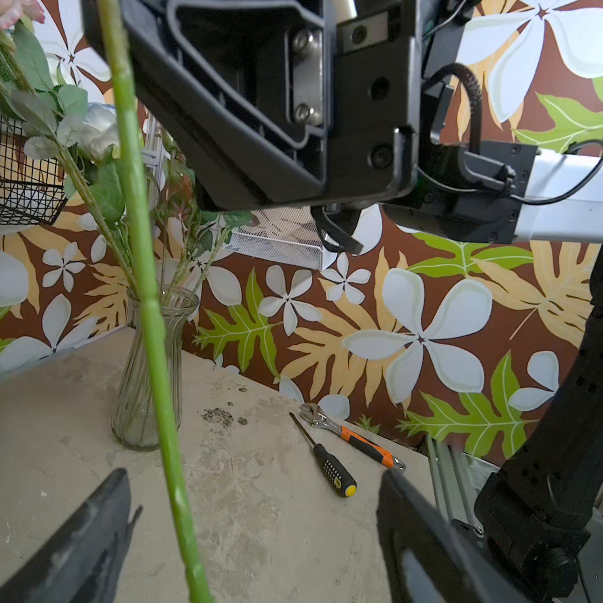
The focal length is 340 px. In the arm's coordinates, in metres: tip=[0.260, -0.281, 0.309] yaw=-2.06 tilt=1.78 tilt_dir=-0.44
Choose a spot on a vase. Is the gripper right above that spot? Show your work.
Vase: at (130, 413)
Spot straight below the gripper: below the picture
Error right in the picture ≈ -0.135 m
Error up in the picture ≈ 0.346 m
Picture right, in the arm's axes = (cos(yaw), sin(yaw)) = (cos(-2.06), sin(-2.06)) = (-0.470, -0.883)
Picture up, in the arm's axes = (-sin(yaw), cos(yaw)) = (0.883, -0.470)
Move = error right * picture right + error up * picture up = -0.135 * (-0.470, -0.883) + 0.346 * (0.883, -0.470) = (0.369, -0.043) m
Target = tip + move = (0.260, -0.281) + (0.369, -0.043) = (0.629, -0.324) m
Distance to move = sqrt(0.369^2 + (-0.043)^2) = 0.371 m
Lined up (within 0.02 m)? 0.371 >= 0.02, so no
